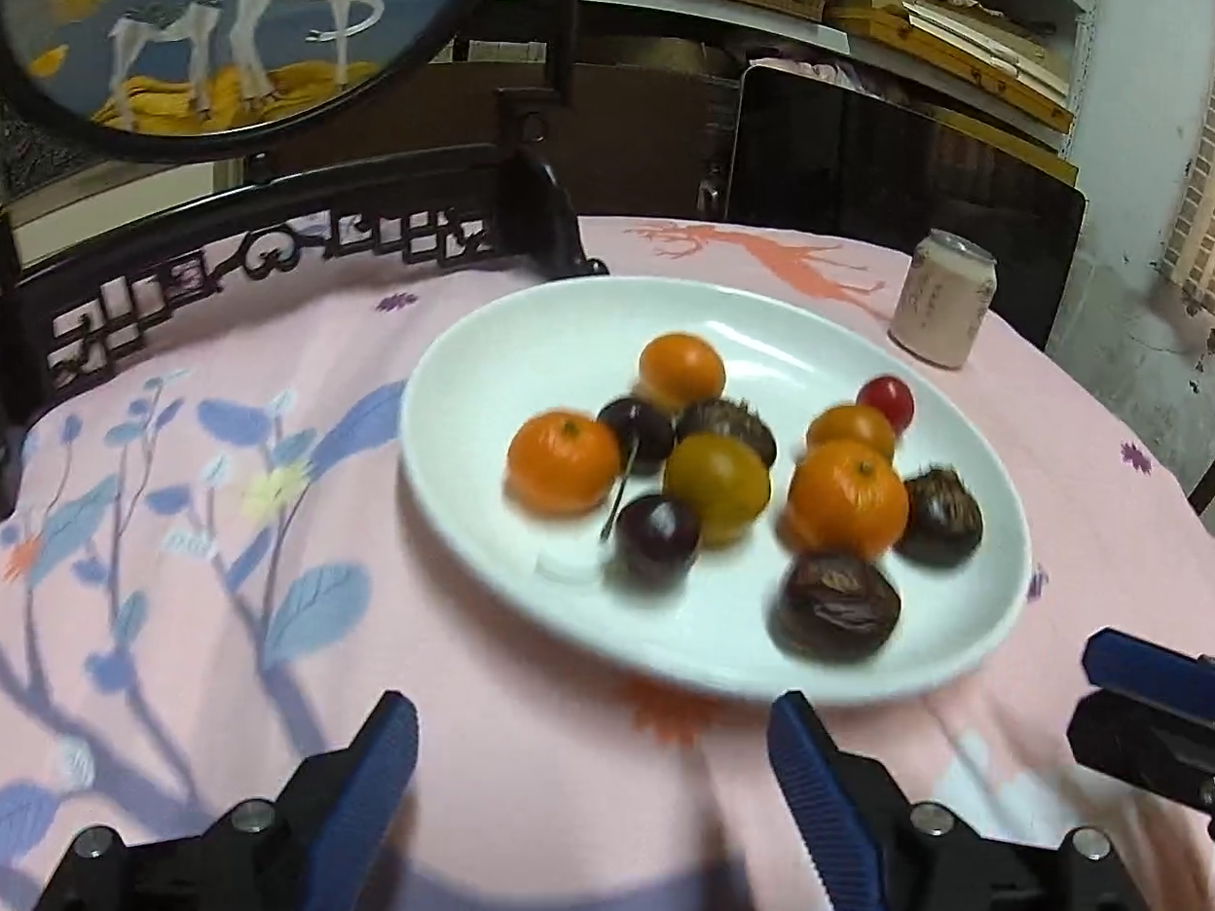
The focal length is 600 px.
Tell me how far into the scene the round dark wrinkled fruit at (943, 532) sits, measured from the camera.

about 19.7 centimeters

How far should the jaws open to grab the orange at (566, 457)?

about 3.8 centimeters

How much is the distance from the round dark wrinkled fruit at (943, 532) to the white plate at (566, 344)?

about 19.2 centimeters

